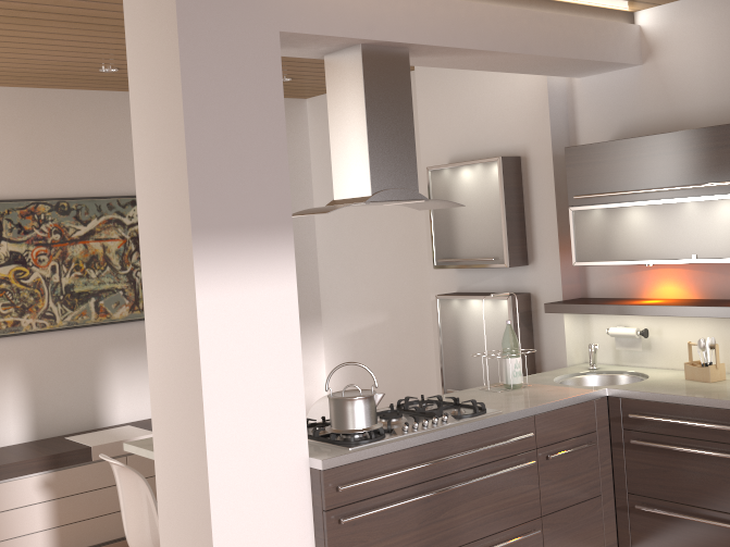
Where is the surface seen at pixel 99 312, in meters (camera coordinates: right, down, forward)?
(-1.64, 0.24, 6.07)

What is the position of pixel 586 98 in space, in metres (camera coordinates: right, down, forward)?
(1.17, -0.93, 5.02)

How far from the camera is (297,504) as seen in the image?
3.45m

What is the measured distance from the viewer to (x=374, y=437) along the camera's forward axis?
3648 millimetres

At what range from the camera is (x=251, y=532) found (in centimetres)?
334

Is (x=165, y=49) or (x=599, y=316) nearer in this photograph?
(x=165, y=49)

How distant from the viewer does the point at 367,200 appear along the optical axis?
3.74 meters

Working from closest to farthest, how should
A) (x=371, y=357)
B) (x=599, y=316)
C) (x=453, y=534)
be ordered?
(x=453, y=534) → (x=599, y=316) → (x=371, y=357)

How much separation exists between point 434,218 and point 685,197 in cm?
167

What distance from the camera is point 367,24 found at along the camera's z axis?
144 inches

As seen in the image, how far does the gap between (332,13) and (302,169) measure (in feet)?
11.4

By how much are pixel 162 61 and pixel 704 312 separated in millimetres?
2563

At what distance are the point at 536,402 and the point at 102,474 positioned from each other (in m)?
2.65

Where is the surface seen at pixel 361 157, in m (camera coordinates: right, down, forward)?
(-0.01, -0.46, 3.79)

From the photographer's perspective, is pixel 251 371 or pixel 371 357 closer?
pixel 251 371

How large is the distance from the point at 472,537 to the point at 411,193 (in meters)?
1.39

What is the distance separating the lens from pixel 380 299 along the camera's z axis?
6.55 metres

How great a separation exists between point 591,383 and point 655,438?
699mm

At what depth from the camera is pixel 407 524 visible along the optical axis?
3.66 meters

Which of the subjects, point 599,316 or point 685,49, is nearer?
point 685,49

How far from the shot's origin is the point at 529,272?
526cm

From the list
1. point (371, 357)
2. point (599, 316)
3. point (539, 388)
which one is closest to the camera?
point (539, 388)

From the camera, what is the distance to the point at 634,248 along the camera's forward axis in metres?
4.50
